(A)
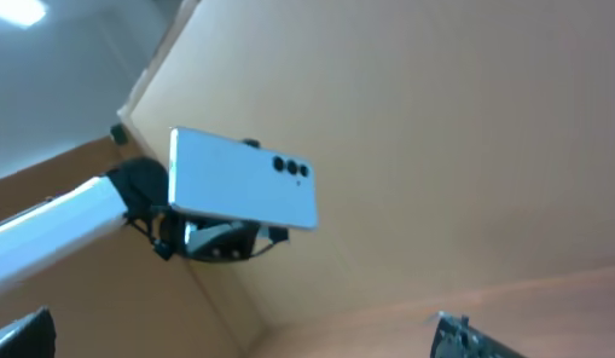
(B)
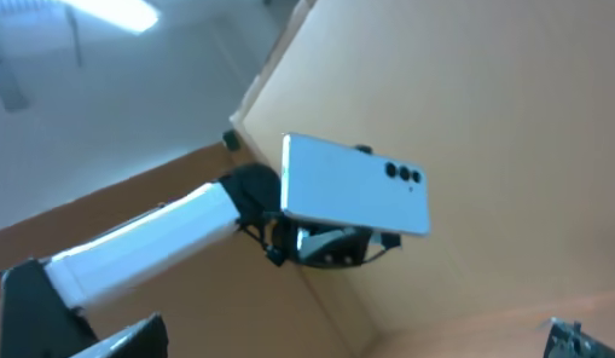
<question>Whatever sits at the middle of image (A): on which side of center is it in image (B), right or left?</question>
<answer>Right.</answer>
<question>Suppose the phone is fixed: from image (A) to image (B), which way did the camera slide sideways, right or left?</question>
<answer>Left.</answer>
